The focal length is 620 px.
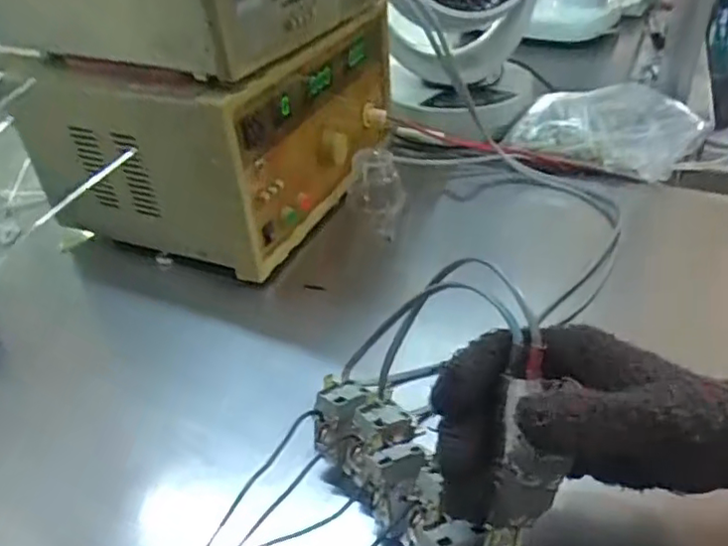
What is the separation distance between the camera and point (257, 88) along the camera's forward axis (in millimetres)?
472

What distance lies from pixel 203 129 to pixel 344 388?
0.228m

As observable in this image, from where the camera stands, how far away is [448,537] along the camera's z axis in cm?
30.5

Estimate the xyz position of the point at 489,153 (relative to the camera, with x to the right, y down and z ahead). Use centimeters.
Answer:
(14.1, -13.5, 69.4)

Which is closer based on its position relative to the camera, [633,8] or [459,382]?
[459,382]

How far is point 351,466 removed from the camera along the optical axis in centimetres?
37.6

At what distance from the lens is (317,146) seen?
0.595 meters

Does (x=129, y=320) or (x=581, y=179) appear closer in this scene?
(x=129, y=320)

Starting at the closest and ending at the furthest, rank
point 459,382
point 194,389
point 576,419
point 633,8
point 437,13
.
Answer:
point 576,419 < point 459,382 < point 194,389 < point 437,13 < point 633,8

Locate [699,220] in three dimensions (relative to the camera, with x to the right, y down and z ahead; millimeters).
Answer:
(347, -54, 630)

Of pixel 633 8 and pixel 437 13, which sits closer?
pixel 437 13

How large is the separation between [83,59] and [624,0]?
3.452 feet

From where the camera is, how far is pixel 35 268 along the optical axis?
58.7cm

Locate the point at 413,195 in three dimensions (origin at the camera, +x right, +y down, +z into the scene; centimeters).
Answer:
(5.4, -8.4, 66.7)

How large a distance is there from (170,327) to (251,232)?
103 mm

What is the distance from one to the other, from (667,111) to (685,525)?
502mm

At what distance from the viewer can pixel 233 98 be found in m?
0.456

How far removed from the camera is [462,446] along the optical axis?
281mm

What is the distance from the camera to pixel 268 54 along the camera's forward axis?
18.48 inches

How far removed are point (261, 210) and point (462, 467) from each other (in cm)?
32.3

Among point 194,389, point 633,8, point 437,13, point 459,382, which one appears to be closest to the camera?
point 459,382

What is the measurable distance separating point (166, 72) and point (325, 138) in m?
0.167

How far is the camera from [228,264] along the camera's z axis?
56.4 cm
